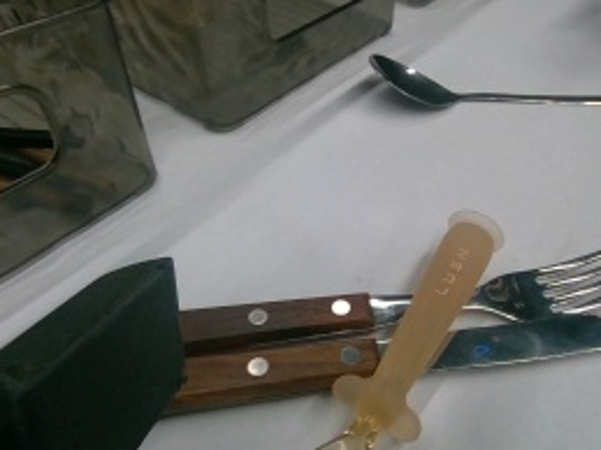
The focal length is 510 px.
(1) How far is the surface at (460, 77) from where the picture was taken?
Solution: 11.1 inches
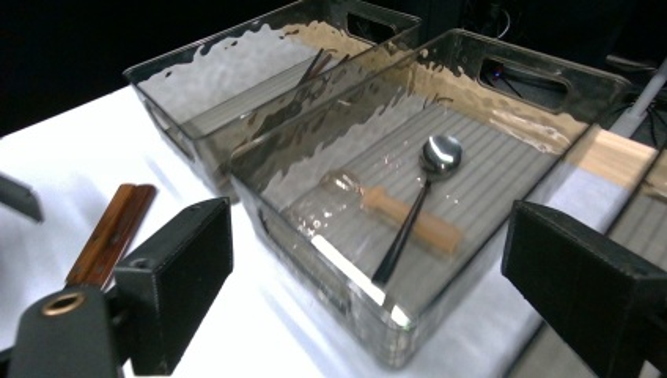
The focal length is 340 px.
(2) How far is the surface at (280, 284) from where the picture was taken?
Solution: 9.6 inches
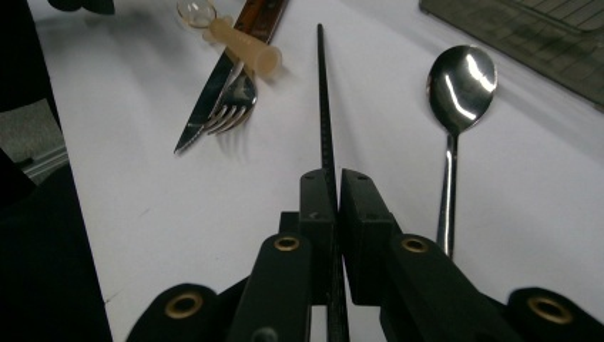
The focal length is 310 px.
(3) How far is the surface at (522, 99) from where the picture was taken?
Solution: 6.9 inches
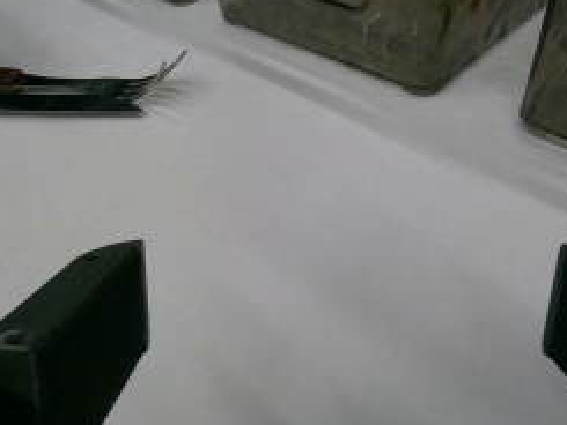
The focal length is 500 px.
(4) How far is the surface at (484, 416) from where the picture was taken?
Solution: 4.9 inches
